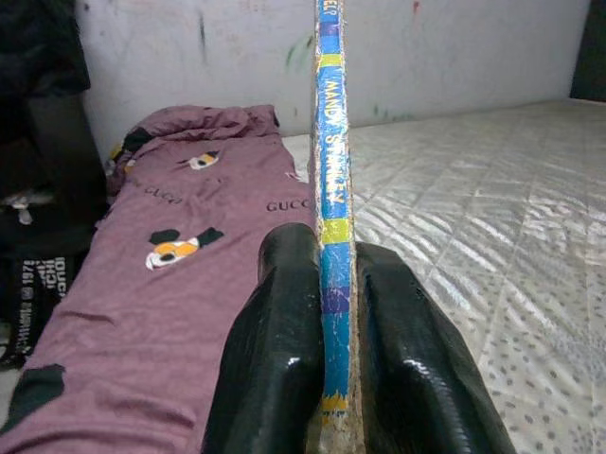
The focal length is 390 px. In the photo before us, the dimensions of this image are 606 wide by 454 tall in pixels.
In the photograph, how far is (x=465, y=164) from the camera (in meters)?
0.952

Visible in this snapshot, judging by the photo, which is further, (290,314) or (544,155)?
(544,155)

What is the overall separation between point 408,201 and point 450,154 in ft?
1.159

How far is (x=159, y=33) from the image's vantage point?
117.0cm

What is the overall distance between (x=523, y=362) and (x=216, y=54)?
1198 millimetres

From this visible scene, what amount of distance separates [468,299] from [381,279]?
471 millimetres

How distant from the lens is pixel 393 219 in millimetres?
708

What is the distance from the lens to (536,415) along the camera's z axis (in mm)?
341

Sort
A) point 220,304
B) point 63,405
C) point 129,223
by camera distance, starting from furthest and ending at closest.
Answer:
point 129,223
point 220,304
point 63,405

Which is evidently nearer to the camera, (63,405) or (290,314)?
(290,314)

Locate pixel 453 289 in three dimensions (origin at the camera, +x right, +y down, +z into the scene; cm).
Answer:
(19.7, 8.6, 50.9)

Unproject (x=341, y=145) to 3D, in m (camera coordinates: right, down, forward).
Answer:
(0.009, -0.020, 0.094)

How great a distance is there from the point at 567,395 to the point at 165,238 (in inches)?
23.95

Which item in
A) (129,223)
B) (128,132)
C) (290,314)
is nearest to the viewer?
(290,314)

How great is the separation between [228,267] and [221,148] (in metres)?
0.641

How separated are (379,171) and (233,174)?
1.175 feet

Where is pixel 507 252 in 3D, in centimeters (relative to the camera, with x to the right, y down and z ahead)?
(30.7, 4.0, 58.1)

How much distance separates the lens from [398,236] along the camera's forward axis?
2.127 feet

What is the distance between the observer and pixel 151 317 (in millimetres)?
482

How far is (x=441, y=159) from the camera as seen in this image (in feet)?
3.277

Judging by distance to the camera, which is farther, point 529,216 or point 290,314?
point 529,216

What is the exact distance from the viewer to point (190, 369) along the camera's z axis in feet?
1.294

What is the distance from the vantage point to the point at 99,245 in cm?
70.2
